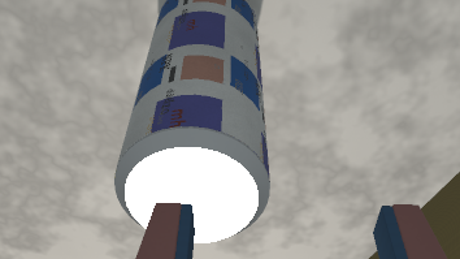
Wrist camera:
Compared with the jaws, the can at (x=199, y=115) is off to the left.
Compared with the jaws, the spot at (x=47, y=0) is off to the left.
Compared with the jaws, the spot at (x=309, y=18) is off to the right.
To be level with the can at (x=199, y=115), the gripper must still advance 54 mm.
